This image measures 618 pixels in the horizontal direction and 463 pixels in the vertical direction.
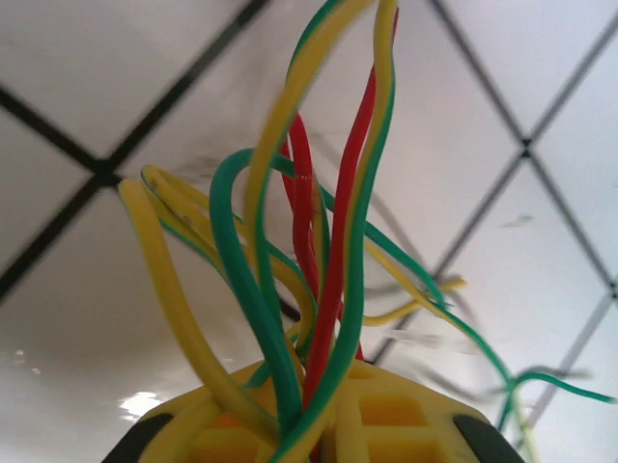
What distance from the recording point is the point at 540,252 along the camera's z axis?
15.6 cm

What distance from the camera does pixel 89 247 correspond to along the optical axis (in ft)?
0.290

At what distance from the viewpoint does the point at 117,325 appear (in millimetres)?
94

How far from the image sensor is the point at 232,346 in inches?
4.22

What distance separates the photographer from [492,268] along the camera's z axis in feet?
0.478

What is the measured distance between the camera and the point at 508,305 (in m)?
0.153

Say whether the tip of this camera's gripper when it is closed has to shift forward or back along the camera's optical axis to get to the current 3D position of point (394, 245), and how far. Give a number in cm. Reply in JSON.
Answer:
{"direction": "forward", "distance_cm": 2.9}

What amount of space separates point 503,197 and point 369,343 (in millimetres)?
74

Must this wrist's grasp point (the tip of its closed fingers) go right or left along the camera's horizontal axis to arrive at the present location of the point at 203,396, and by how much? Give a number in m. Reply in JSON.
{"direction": "left", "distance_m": 0.021}

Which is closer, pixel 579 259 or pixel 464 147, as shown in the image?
pixel 464 147

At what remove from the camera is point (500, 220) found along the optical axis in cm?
14.3

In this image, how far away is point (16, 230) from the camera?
0.269 ft

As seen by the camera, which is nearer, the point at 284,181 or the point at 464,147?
the point at 284,181

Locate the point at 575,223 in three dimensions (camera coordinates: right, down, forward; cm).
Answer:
(11.6, -0.4, 16.3)

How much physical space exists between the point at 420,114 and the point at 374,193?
29mm

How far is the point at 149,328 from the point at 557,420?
195 mm

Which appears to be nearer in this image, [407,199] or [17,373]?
[17,373]

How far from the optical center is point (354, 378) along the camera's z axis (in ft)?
0.256

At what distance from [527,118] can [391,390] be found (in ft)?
0.387

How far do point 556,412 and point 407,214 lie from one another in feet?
0.458

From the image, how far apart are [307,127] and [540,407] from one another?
0.557 ft

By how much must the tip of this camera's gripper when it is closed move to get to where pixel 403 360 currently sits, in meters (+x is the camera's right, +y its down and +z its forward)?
(0.033, 0.011, 0.041)

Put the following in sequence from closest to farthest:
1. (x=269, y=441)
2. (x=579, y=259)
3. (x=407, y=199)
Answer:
(x=269, y=441), (x=407, y=199), (x=579, y=259)

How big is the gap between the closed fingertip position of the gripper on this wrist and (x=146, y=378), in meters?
0.044

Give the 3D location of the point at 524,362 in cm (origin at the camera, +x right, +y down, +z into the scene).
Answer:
(9.5, 5.6, 16.5)

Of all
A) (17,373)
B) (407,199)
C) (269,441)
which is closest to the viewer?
(269,441)

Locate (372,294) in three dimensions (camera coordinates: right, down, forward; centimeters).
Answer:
(2.1, 2.0, 12.4)
